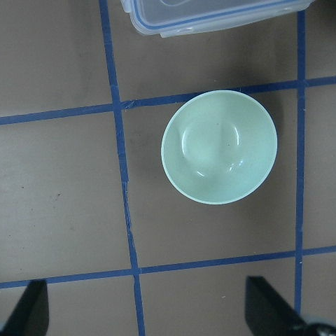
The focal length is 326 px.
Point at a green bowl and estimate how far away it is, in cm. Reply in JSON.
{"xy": [218, 146], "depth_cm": 43.3}
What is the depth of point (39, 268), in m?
0.481
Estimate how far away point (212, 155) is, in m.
0.435
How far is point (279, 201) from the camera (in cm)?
45.6
